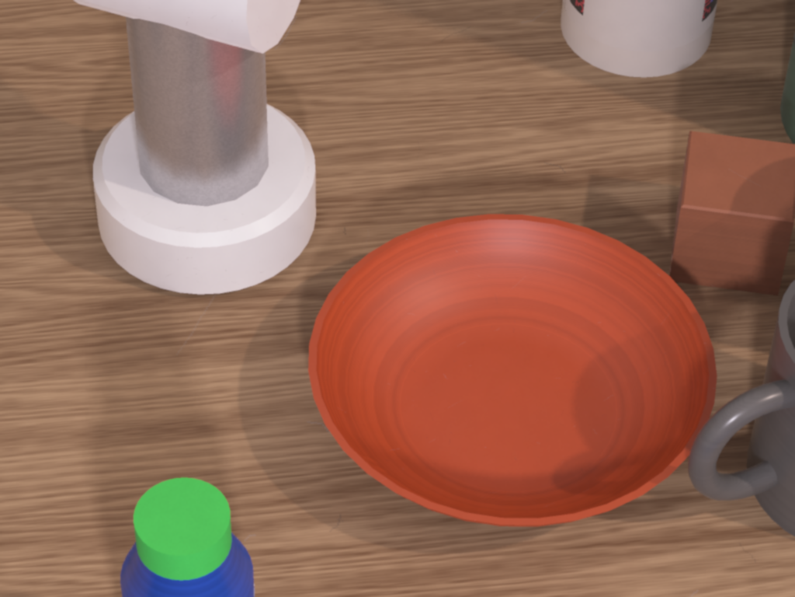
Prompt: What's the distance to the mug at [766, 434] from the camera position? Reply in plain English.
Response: Its depth is about 80.0 cm.

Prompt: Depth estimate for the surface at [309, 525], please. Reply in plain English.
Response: It's roughly 81.2 cm from the lens.

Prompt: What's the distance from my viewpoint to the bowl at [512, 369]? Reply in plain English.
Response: I'd say 85.9 cm.

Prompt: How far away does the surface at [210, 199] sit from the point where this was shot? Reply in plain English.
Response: The depth is 87.0 cm.

